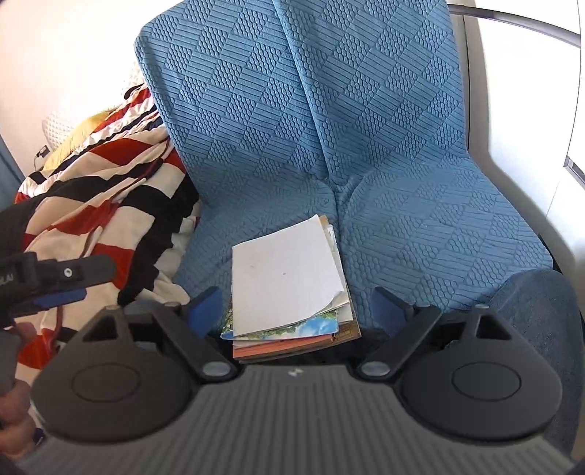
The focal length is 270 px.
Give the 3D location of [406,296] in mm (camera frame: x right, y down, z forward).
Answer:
(148, 94, 342)

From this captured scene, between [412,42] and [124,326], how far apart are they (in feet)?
1.988

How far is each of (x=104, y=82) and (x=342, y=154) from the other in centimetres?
159.6

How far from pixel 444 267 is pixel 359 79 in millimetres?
385

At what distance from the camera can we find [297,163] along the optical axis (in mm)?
606

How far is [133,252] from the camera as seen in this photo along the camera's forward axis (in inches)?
19.07

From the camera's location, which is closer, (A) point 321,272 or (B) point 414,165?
(A) point 321,272

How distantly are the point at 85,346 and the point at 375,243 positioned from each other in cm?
42.7

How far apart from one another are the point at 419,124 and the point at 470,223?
260mm

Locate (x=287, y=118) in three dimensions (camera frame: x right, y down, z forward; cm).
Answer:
(-2.3, -23.4, 54.5)

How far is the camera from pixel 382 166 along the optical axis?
1.928 ft

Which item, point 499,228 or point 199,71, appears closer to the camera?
point 499,228

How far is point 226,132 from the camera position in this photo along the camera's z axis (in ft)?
1.884

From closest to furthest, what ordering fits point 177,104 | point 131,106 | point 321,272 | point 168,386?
1. point 168,386
2. point 321,272
3. point 177,104
4. point 131,106

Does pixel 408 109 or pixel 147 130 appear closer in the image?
pixel 408 109

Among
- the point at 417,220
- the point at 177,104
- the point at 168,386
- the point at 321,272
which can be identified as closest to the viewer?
the point at 168,386

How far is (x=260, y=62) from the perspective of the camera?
1.558 feet

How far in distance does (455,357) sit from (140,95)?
1497mm

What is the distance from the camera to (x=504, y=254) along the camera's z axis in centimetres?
32.5

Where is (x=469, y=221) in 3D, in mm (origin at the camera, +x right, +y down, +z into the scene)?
(294, -12, 398)

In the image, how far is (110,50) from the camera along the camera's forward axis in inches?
41.00

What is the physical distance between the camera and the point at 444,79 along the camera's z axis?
1.468 ft

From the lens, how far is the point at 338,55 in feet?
1.462
